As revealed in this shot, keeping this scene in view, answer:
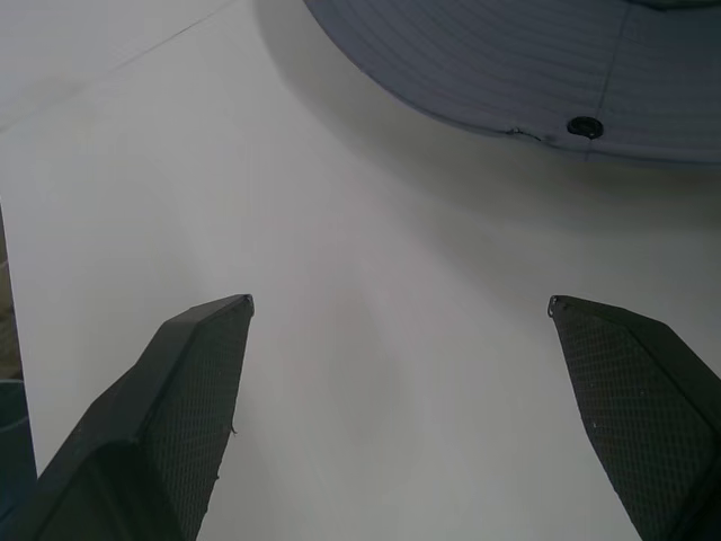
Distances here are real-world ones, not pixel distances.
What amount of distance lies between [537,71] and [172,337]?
140 mm

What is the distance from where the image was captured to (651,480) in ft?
0.22

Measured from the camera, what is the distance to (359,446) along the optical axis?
16.5 cm

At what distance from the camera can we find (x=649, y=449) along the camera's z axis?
0.07 m

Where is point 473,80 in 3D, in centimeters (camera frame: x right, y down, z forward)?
(3.8, -6.5, 14.9)

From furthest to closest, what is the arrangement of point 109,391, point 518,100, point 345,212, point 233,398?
point 345,212, point 518,100, point 233,398, point 109,391

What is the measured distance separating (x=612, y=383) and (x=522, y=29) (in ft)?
0.43

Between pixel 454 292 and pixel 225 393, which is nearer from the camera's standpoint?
pixel 225 393

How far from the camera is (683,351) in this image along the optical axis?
69 millimetres

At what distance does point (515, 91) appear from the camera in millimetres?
145

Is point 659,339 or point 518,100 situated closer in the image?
point 659,339

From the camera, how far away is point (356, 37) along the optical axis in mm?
159

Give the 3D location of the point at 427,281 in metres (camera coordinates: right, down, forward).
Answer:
(0.028, 0.004, 0.183)

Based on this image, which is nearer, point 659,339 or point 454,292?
point 659,339

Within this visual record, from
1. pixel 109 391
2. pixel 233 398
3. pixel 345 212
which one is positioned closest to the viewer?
pixel 109 391

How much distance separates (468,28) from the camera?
6.24 inches

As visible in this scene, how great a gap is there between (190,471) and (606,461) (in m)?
0.07

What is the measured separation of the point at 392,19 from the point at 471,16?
0.095 ft

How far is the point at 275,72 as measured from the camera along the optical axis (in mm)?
238

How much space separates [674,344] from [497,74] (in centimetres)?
11.1

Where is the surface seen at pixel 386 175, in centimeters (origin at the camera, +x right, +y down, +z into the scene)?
(1.2, -4.4, 20.2)

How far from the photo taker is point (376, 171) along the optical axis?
0.20 metres
